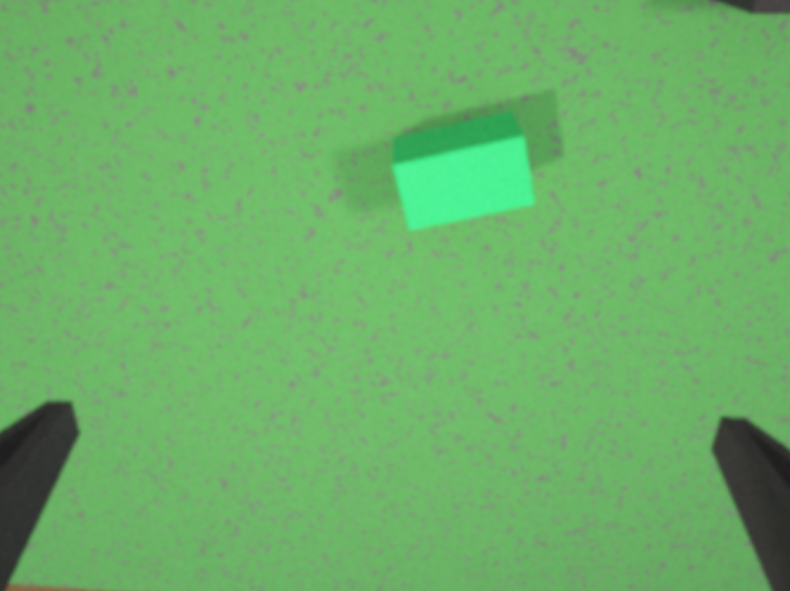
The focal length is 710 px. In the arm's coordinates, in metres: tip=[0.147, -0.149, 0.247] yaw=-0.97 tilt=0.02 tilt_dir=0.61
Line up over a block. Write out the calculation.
Block: at (462, 171)
Spot straight below the gripper: (401, 56)
Error right in the image ~ 0.030 m
Error up in the image ~ -0.043 m
Image right, in the arm's axes = (cos(yaw), sin(yaw)) = (cos(-0.97), sin(-0.97)) = (0.565, -0.825)
Image up, in the arm's axes = (-sin(yaw), cos(yaw)) = (0.825, 0.565)
Move = error right * image right + error up * image up = 0.030 * (0.565, -0.825) + (-0.043) * (0.825, 0.565) = (-0.019, -0.049) m
Target = tip + move = (0.147, -0.149) + (-0.019, -0.049) = (0.128, -0.198) m
Length of the move = sqrt((-0.019)**2 + (-0.049)**2) = 0.053 m
Already lined up (within 0.02 m)? 0.053 >= 0.02, so no
